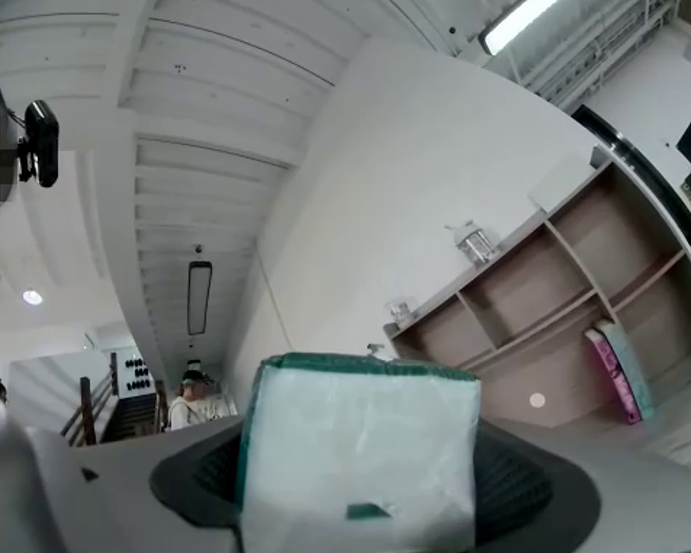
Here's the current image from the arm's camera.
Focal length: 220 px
- Camera-wise, point (331, 349) or point (426, 161), which is closer? Tell me briefly.
- Point (426, 161), it seems.
- Camera-wise, point (251, 253) or point (214, 336), which is closer? Tell me briefly.
- Point (251, 253), it seems.
- Camera-wise, point (214, 192) or point (437, 112), which is closer? Tell me briefly.
- Point (437, 112), it seems.
- Quick check: how far is point (331, 349) from point (251, 253)? Tell me briefly.
- I get 1.61 metres.
- Say the depth of point (427, 260). Tell me briefly.
- 0.82 metres.
- distance point (437, 112) and point (426, 161)
Tell me briefly.
- Straight line: 0.23 metres.
- For the log: distance between point (214, 336) and point (427, 260)? Tell me briefly.
- That's roughly 3.63 metres.
